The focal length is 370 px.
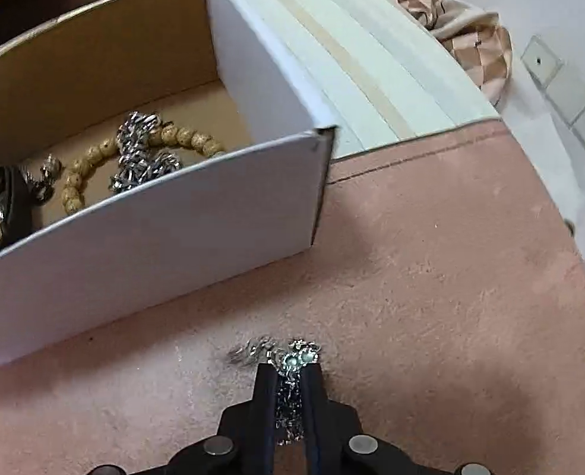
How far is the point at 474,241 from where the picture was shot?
0.493 ft

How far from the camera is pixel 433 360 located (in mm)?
127

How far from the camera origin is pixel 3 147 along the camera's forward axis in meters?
0.148

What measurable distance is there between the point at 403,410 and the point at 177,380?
0.084m

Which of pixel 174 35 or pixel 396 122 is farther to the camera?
pixel 396 122

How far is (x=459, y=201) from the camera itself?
0.159 metres

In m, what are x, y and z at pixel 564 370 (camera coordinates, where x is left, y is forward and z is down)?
(-0.126, 0.124, 0.056)

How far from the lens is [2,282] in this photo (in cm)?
7.4

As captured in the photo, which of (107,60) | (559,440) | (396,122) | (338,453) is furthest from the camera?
(396,122)

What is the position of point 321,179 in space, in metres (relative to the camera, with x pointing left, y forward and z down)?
(-0.008, 0.101, -0.016)

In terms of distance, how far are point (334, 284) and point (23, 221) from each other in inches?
5.76

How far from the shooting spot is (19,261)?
0.235 feet

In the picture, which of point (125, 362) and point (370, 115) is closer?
point (125, 362)

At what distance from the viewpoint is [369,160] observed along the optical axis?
167 millimetres

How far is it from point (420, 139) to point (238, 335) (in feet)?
0.426

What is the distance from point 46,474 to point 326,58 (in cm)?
25.7

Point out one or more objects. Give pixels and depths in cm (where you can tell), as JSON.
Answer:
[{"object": "white cardboard box", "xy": [93, 256], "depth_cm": 8.6}, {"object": "bunched silver chain", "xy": [141, 161]}, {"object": "pink-covered tabletop", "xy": [461, 256], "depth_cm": 14.7}, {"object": "silver chain bracelet", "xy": [289, 369]}]

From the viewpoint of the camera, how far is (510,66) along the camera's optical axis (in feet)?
1.621
